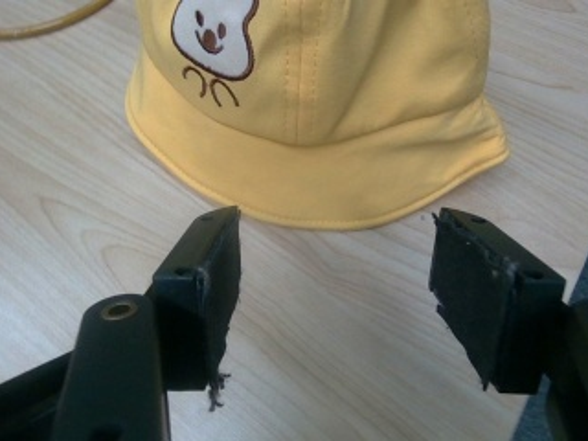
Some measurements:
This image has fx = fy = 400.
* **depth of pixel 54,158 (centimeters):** 21.8
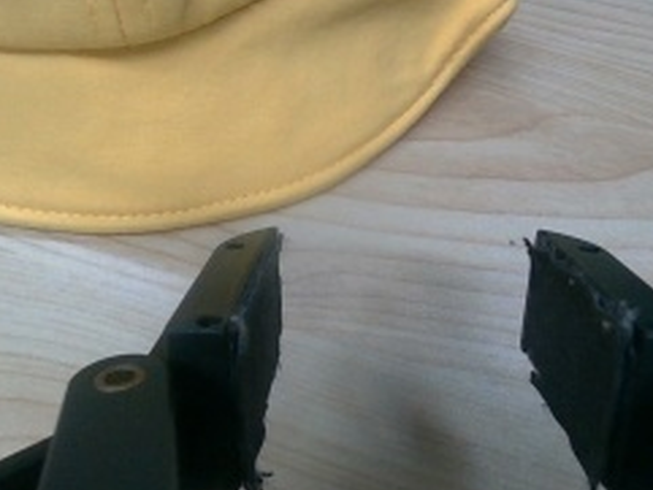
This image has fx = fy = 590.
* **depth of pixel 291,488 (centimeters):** 12.2
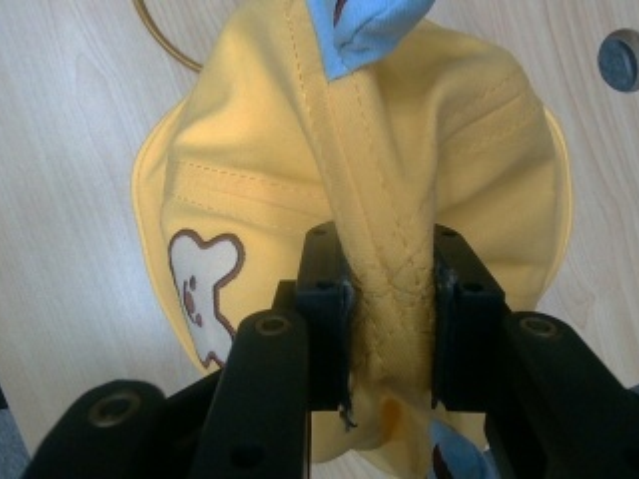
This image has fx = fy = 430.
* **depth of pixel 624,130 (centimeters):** 33.4
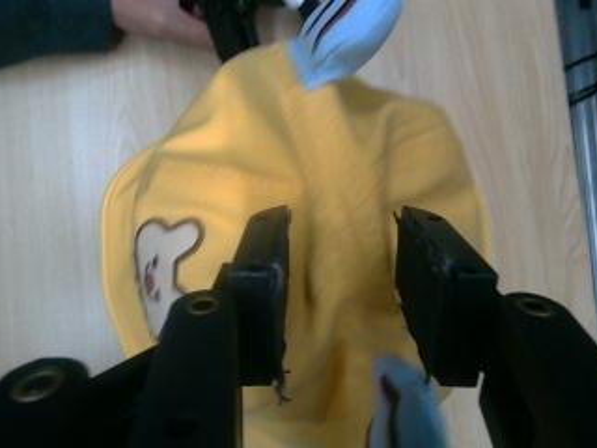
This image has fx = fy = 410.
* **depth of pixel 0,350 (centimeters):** 34.5
